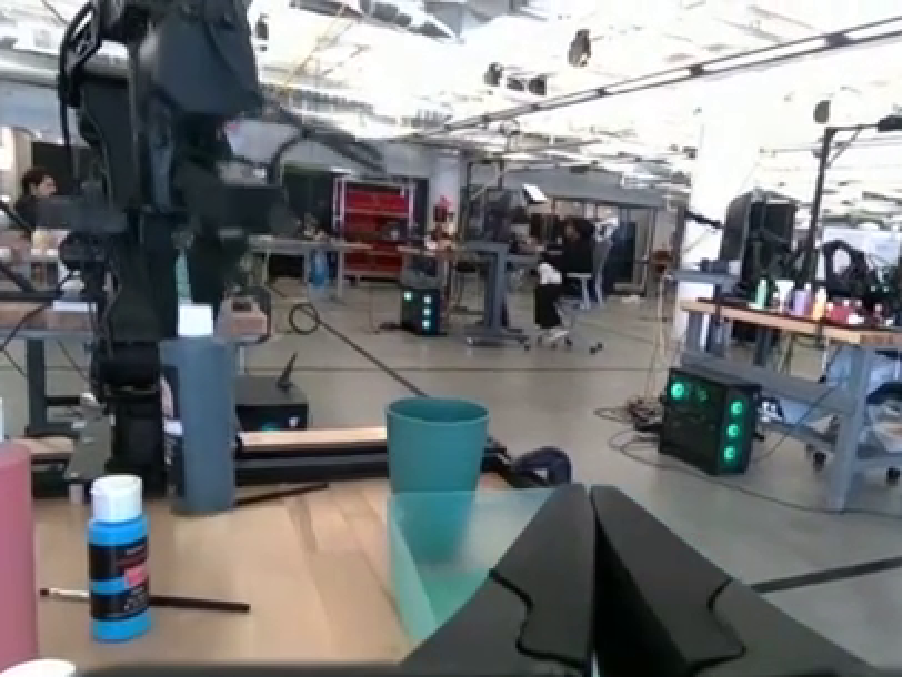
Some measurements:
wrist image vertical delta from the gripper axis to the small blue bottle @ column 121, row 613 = 8.9 inches down
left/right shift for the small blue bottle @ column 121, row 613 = 10.3 inches left
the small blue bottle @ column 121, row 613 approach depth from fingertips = 10.6 inches
